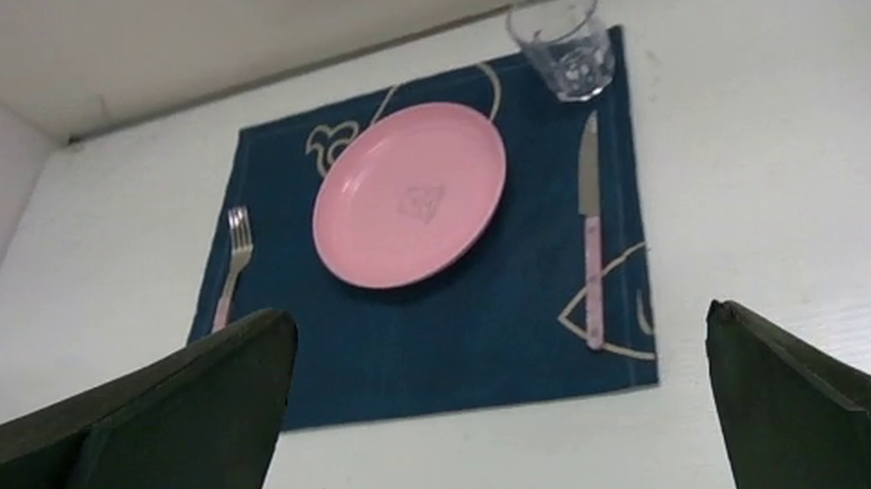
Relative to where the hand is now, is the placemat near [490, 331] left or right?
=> Going by the photo, left.
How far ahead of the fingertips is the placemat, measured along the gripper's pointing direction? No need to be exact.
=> Looks like 229 mm.
